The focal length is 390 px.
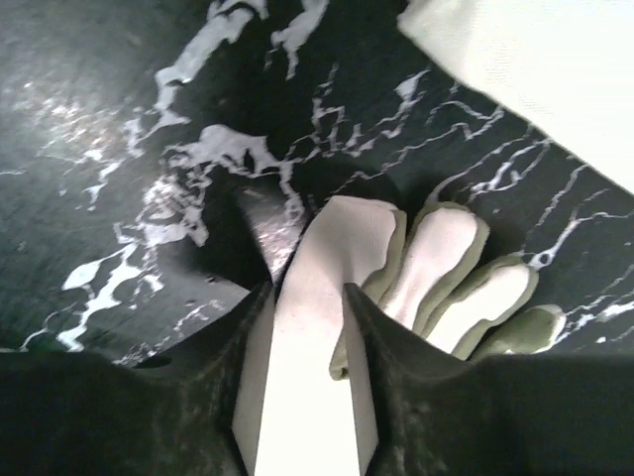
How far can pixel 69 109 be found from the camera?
10.1cm

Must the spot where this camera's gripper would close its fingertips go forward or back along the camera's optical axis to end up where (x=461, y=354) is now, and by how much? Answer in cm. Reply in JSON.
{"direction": "forward", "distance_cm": 2.0}

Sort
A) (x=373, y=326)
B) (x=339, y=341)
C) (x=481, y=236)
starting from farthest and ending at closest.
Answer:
(x=339, y=341), (x=481, y=236), (x=373, y=326)

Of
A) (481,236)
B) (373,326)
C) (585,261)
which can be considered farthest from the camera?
(585,261)

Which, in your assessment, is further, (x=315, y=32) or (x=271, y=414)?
(x=271, y=414)

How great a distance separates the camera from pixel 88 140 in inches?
4.20

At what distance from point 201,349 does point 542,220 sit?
5.76 inches

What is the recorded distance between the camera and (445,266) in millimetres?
143

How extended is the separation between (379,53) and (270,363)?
127 millimetres

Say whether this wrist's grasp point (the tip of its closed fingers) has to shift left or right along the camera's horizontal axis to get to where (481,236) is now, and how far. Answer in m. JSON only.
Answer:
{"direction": "right", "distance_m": 0.063}

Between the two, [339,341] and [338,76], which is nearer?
[338,76]

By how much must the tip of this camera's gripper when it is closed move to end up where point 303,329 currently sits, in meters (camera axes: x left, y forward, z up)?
(0.002, 0.010, -0.018)

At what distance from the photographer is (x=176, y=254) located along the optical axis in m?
0.13

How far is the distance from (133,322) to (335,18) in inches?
4.92

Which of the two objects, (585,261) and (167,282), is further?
(585,261)

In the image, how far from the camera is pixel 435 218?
0.439 feet

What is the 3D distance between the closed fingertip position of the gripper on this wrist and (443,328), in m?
0.06

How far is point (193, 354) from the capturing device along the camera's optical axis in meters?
0.08

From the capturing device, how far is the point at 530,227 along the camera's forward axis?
16.1 cm

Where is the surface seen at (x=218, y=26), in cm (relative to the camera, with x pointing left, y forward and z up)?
(2.3, 9.7, 5.4)

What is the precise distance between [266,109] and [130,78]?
0.120 feet

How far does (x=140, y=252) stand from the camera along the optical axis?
130mm

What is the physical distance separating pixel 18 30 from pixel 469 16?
0.357ft

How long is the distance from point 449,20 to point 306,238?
7.8cm

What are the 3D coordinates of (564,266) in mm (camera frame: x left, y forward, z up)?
(-119, 180, -12)

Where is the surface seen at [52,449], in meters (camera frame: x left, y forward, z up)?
(0.020, 0.029, -0.016)

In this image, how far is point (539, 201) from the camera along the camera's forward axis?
15.3 centimetres
